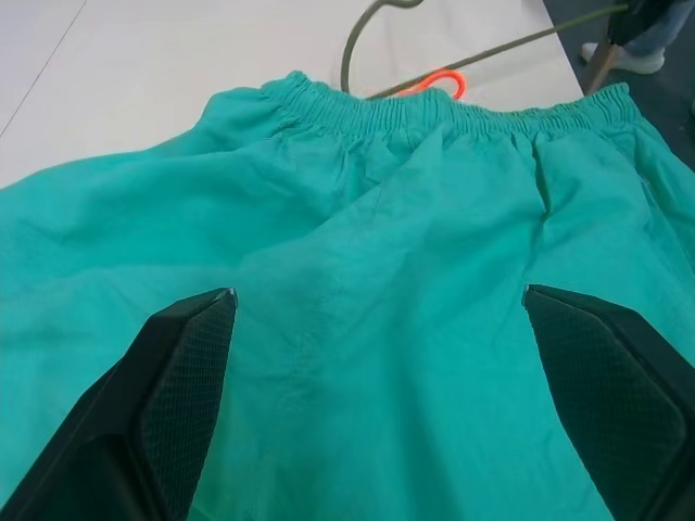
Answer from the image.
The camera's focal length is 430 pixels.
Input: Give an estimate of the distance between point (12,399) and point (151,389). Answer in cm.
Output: 14.5 centimetres
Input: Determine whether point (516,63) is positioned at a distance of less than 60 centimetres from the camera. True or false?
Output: true
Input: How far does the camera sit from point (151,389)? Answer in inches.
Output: 2.5 inches
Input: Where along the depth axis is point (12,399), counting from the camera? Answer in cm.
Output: 16.3 centimetres
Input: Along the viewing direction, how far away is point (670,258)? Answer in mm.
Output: 200 millimetres
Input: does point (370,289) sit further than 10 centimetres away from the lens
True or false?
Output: true
